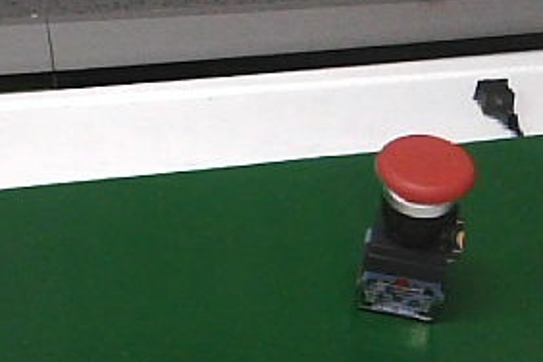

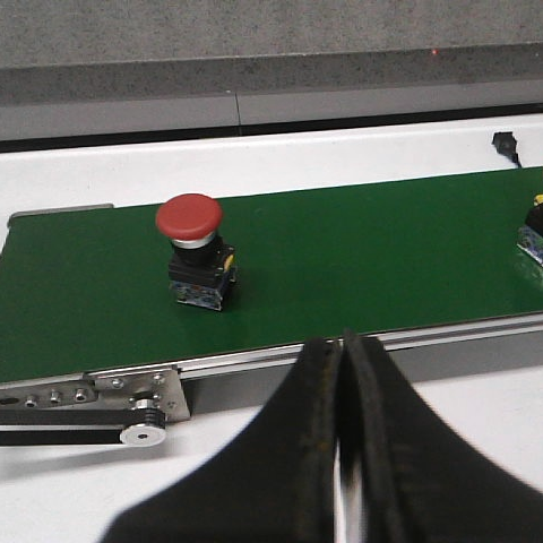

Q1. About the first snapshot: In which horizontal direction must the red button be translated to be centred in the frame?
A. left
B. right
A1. A

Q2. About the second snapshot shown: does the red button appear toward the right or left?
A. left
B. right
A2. A

